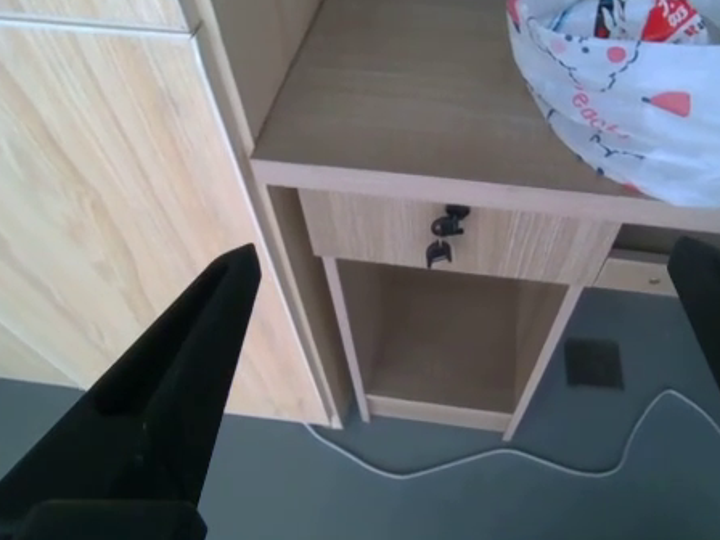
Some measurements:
The real-world distance between the surface at <603, 373> and the surface at <544, 124> is approximately 782 millimetres.
From the viewpoint of this photo, the surface at <544, 124> is 461 millimetres away.
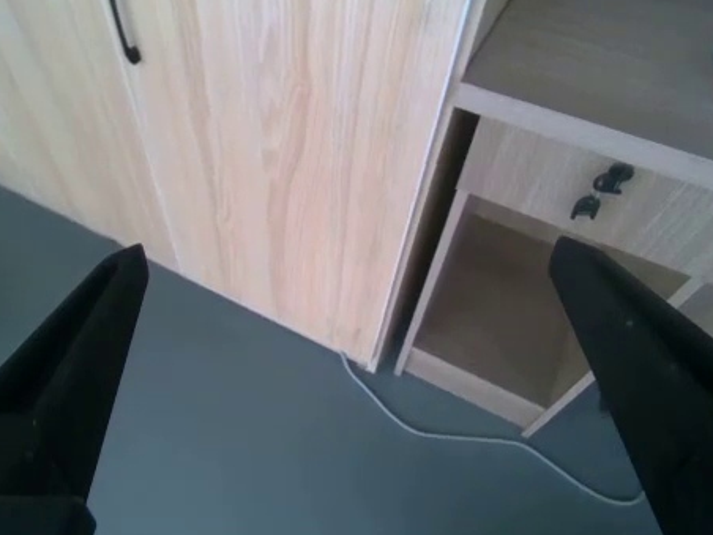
The real-world distance between the surface at <480, 433> and the surface at <261, 139> is approximately 731 millimetres.
From the viewpoint of this photo, the surface at <480, 433> is 1074 millimetres away.
